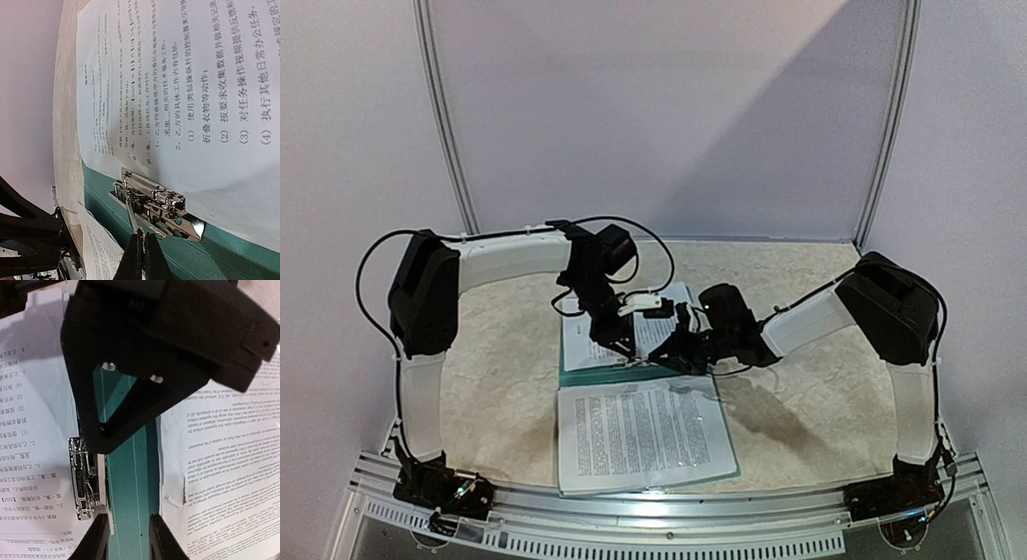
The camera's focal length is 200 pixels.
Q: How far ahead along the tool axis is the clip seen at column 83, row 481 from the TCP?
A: Around 5.4 cm forward.
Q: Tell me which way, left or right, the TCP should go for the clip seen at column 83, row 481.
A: From what I can see, left.
